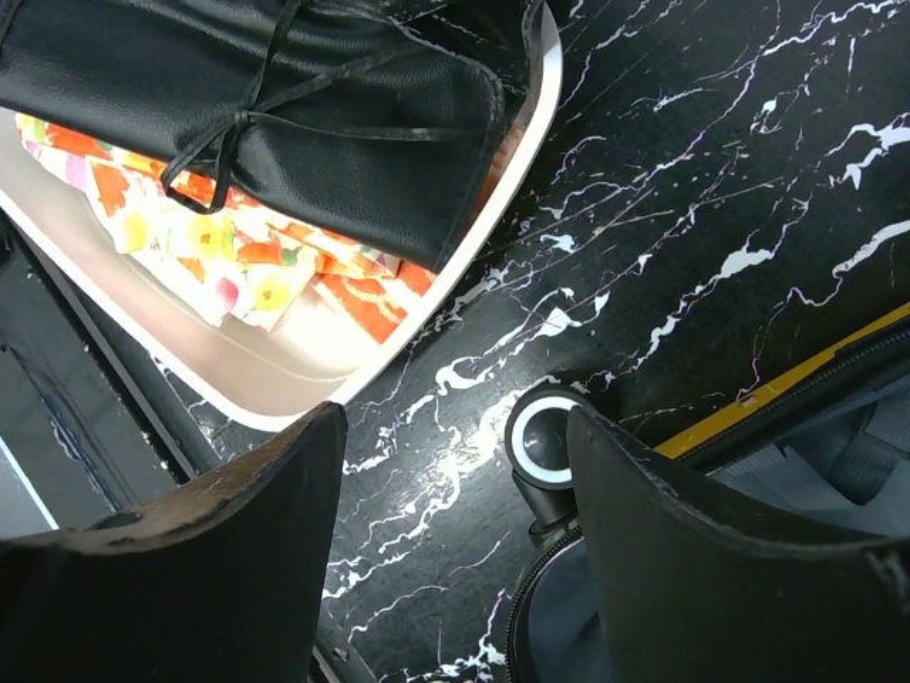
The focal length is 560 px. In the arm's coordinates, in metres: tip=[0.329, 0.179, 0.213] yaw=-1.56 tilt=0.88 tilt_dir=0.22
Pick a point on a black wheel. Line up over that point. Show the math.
Black wheel: at (535, 426)
Spot straight below the gripper: (541, 372)
Gap right in the image ≈ 0.002 m
Gap up in the image ≈ -0.026 m
Image right, in the arm's axes = (cos(yaw), sin(yaw)) = (cos(-1.56), sin(-1.56)) = (0.011, -1.000)
Image up, in the arm's axes = (-sin(yaw), cos(yaw)) = (1.000, 0.011)
Move = gap right · image right + gap up · image up = 0.002 · (0.011, -1.000) + (-0.026) · (1.000, 0.011) = (-0.026, -0.002) m
Goal = tip + move = (0.329, 0.179) + (-0.026, -0.002) = (0.303, 0.177) m
Length of the move = √((-0.026)² + (-0.002)²) = 0.026 m
Already lined up (within 0.02 m)? 0.026 ≥ 0.02, so no
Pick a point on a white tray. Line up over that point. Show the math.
White tray: at (260, 377)
Spot straight below the gripper: (541, 372)
Gap right in the image ≈ -0.168 m
Gap up in the image ≈ -0.002 m
Image right, in the arm's axes = (cos(yaw), sin(yaw)) = (cos(-1.56), sin(-1.56)) = (0.011, -1.000)
Image up, in the arm's axes = (-sin(yaw), cos(yaw)) = (1.000, 0.011)
Move = gap right · image right + gap up · image up = -0.168 · (0.011, -1.000) + (-0.002) · (1.000, 0.011) = (-0.004, 0.168) m
Goal = tip + move = (0.329, 0.179) + (-0.004, 0.168) = (0.325, 0.347) m
Length of the move = √((-0.004)² + 0.168²) = 0.168 m
Already lined up (within 0.02 m)? 0.168 ≥ 0.02, so no
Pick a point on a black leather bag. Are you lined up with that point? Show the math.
Black leather bag: at (361, 114)
Spot straight below the gripper: (541, 372)
Gap right in the image ≈ -0.073 m
Gap up in the image ≈ 0.129 m
Image right, in the arm's axes = (cos(yaw), sin(yaw)) = (cos(-1.56), sin(-1.56)) = (0.011, -1.000)
Image up, in the arm's axes = (-sin(yaw), cos(yaw)) = (1.000, 0.011)
Move = gap right · image right + gap up · image up = -0.073 · (0.011, -1.000) + 0.129 · (1.000, 0.011) = (0.128, 0.074) m
Goal = tip + move = (0.329, 0.179) + (0.128, 0.074) = (0.457, 0.253) m
Length of the move = √(0.128² + 0.074²) = 0.148 m
Lined up (within 0.02 m)? 0.148 ≥ 0.02, so no
